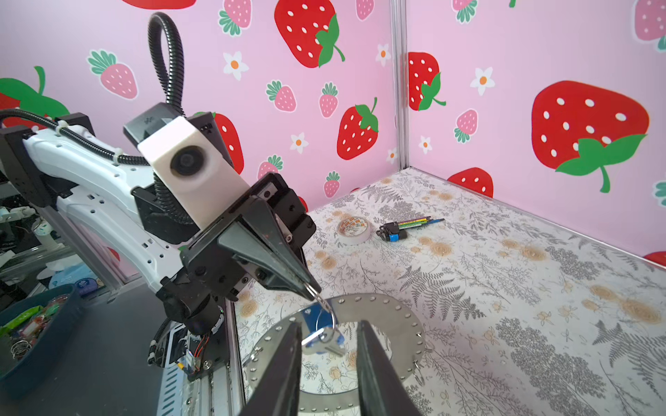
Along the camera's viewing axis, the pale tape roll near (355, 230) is 63.7 centimetres out.
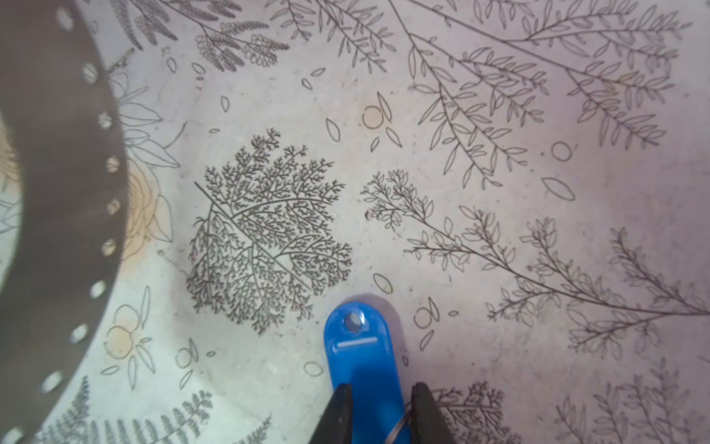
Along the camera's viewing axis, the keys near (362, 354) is 9.7 centimetres out.
